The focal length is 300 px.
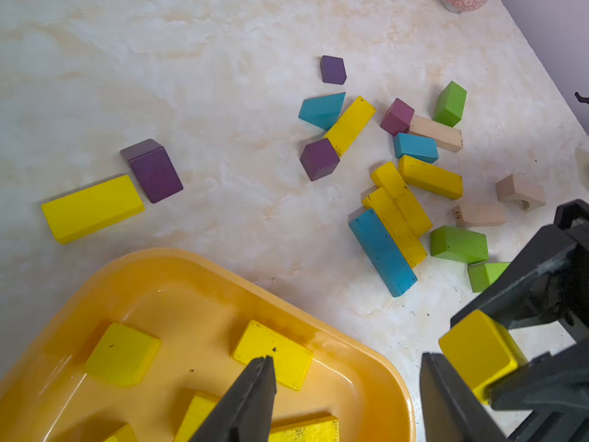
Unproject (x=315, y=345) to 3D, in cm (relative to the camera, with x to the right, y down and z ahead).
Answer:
(2.0, 9.8, 26.5)

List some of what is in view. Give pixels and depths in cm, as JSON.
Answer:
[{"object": "table", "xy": [142, 35], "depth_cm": 35.2}, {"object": "purple block", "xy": [155, 171], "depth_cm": 28.9}]

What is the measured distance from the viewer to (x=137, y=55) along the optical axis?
34.4cm

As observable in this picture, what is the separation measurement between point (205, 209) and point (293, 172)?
0.10 meters

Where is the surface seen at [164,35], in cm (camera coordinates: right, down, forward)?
(-14.2, -19.5, 35.9)

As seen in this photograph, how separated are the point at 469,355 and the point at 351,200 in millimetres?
220

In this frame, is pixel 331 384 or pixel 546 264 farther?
pixel 331 384

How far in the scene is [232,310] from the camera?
278mm

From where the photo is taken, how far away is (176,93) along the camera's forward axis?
33.9 cm

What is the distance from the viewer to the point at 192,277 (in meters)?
0.26

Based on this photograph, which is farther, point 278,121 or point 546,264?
point 278,121

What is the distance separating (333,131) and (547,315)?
0.868 feet

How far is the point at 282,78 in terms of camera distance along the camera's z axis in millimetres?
379

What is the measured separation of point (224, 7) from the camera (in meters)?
0.39

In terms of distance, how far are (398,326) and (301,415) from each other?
0.12 meters

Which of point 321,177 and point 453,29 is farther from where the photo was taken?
point 453,29

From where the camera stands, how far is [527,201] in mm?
398

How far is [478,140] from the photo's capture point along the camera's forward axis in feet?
1.42
